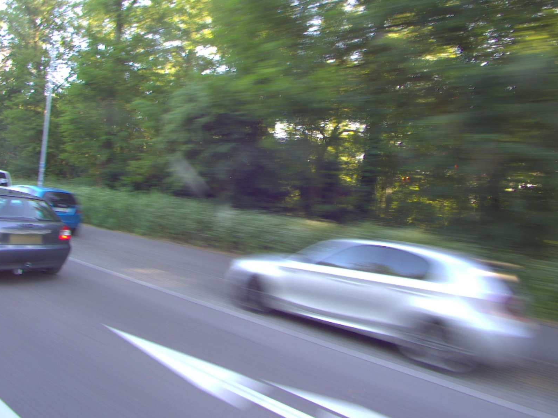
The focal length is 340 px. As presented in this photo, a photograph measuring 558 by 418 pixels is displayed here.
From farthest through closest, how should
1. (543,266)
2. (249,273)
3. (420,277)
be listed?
(543,266) → (249,273) → (420,277)

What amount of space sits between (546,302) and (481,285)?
15.6 ft

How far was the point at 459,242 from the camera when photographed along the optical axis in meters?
8.64

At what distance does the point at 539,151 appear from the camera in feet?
19.2

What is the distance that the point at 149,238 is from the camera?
41.3 feet

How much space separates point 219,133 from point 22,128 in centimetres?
2340

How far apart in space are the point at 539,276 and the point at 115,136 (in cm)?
2038

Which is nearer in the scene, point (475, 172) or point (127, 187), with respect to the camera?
point (475, 172)

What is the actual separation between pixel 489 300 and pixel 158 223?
11.4 metres

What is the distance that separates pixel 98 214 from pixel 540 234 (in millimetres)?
15334

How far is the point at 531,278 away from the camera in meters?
7.55

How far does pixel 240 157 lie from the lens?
11.6 metres

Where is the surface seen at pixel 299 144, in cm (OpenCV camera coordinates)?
(54, -173, 957)

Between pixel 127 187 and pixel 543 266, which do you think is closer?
pixel 543 266

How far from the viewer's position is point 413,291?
4.34 m

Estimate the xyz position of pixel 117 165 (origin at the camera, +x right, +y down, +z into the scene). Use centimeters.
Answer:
(-930, -242, 1944)

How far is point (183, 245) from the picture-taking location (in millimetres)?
12006

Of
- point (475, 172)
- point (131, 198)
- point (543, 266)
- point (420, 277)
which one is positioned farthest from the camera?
point (131, 198)

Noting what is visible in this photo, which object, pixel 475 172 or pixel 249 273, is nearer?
pixel 249 273

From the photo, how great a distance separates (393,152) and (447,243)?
2.87 m

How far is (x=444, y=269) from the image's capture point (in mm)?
4255

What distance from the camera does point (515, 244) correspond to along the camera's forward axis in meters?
7.94

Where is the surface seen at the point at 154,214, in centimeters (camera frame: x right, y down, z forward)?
(-491, 19, 1332)
